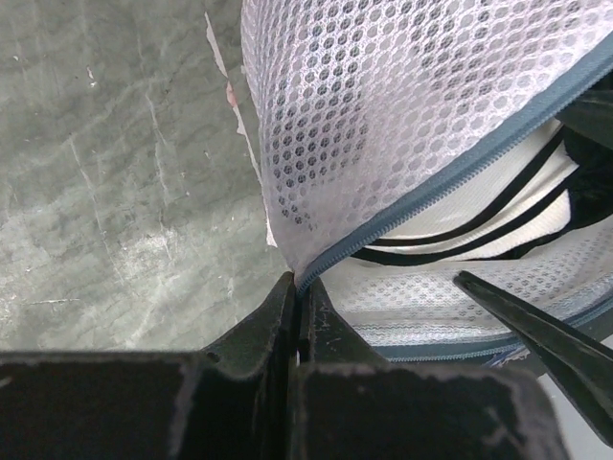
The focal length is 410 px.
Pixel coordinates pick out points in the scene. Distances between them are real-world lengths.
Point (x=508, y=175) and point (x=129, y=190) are 6.3 inches apart.
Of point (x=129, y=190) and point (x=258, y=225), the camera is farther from point (x=258, y=225).
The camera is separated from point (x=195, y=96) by 6.9 inches.
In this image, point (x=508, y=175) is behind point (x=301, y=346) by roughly 3.4 inches.
